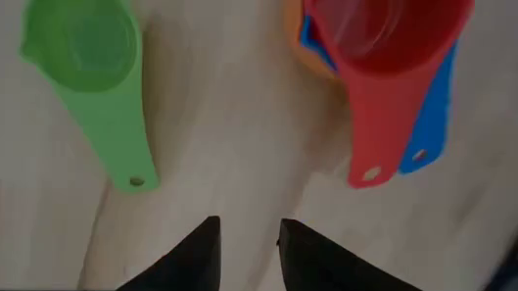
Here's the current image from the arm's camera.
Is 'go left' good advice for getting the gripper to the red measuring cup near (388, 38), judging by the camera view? no
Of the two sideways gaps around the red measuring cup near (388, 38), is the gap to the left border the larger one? yes
